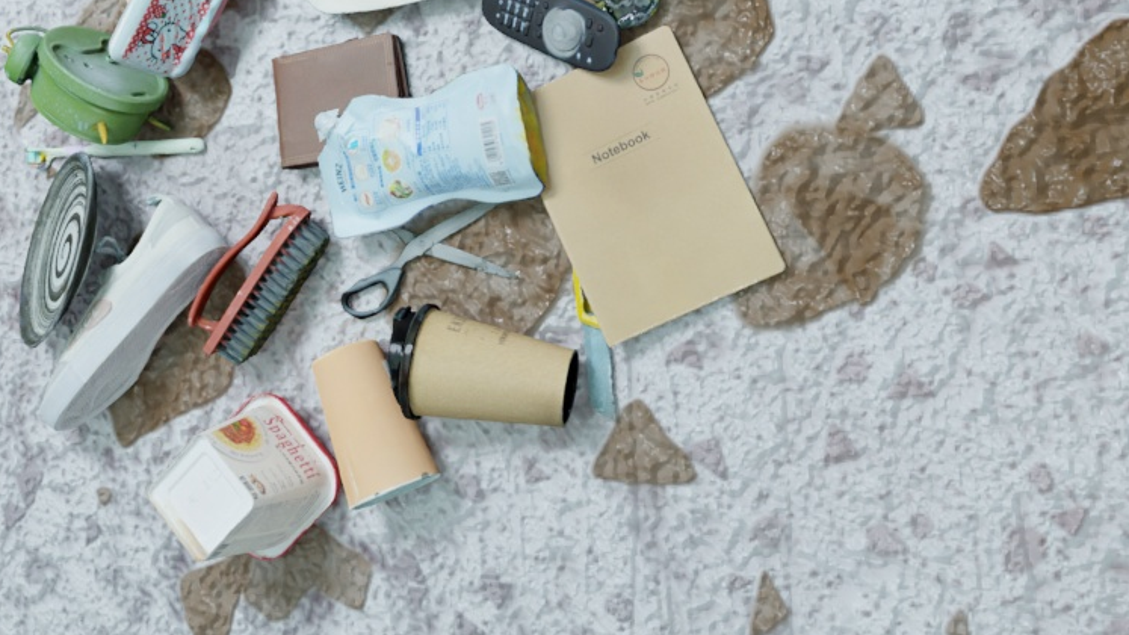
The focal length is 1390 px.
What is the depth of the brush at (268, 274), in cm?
117.7
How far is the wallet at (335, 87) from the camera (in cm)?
117.1
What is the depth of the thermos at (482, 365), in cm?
108.2
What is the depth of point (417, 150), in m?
1.085
